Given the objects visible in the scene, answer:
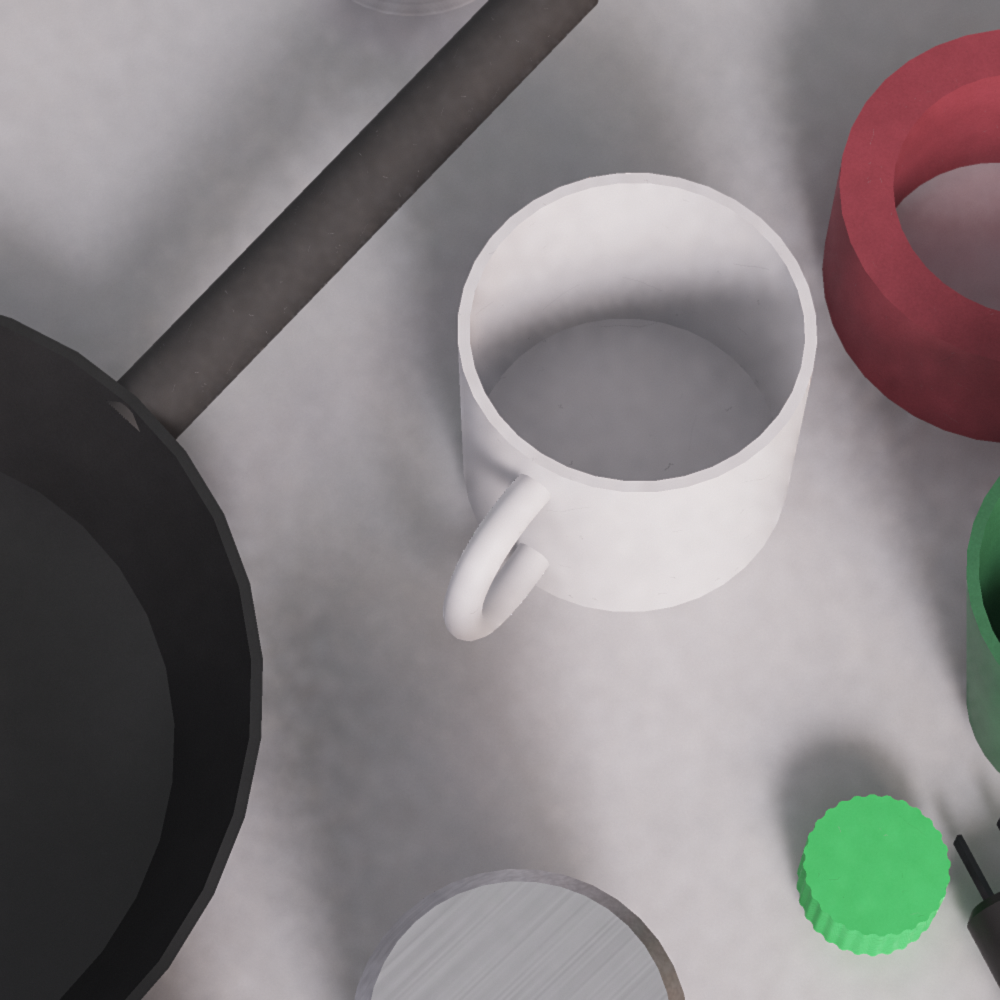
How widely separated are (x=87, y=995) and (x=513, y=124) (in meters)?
0.286

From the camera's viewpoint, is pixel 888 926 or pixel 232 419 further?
pixel 232 419

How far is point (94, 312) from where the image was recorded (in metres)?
0.808

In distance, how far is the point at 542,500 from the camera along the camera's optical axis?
71.0 centimetres

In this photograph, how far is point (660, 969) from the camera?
0.618 meters

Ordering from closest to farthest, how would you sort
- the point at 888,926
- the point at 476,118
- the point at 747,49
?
the point at 888,926, the point at 476,118, the point at 747,49

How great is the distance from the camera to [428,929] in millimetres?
621

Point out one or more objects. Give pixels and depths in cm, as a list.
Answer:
- cap (873, 875): 71.9 cm

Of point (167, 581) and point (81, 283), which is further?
point (81, 283)

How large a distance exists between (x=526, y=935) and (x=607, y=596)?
15.8 centimetres

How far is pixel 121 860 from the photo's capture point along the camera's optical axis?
738 millimetres

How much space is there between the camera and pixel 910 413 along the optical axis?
2.601 ft

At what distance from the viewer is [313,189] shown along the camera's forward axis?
759mm

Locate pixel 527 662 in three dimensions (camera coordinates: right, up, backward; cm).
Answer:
(0.7, -4.4, -76.4)

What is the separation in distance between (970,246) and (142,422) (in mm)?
245

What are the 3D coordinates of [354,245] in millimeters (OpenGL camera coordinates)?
(-39, 68, -760)

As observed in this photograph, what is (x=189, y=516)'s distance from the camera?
74.1 centimetres

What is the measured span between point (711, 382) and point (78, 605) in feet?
0.609
